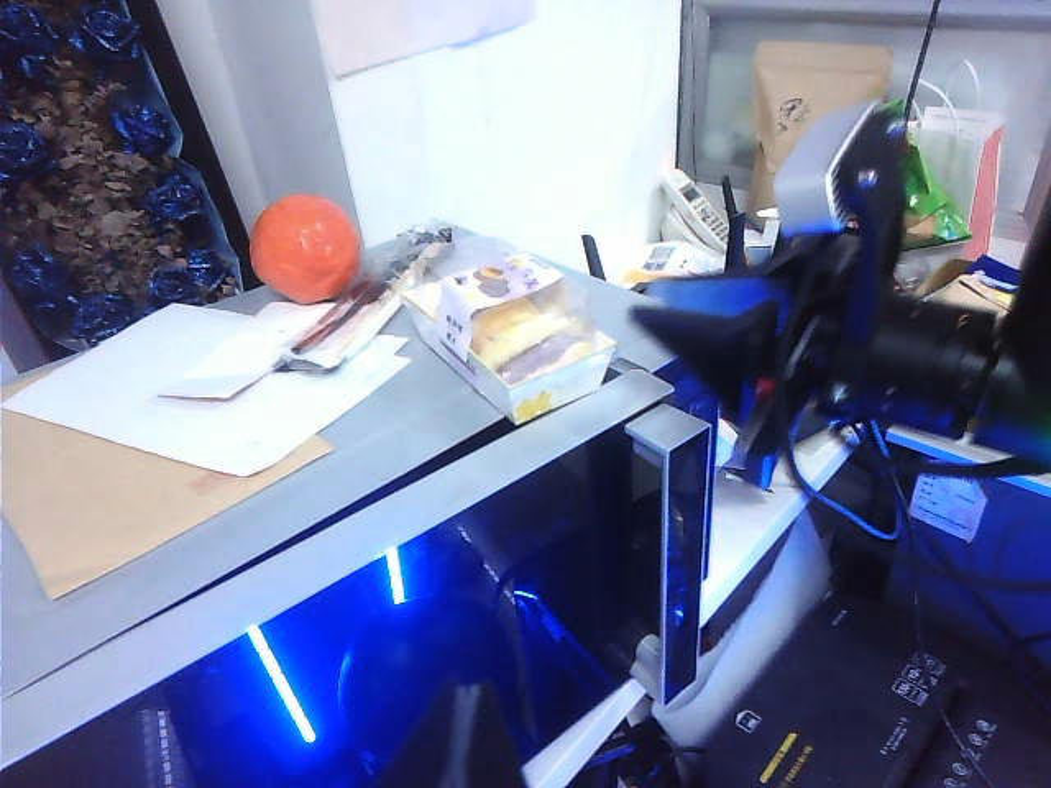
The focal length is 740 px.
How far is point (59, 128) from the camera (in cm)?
64.4
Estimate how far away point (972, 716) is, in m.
0.78
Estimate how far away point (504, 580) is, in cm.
40.8
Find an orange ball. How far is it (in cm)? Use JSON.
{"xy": [304, 238], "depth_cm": 52.2}
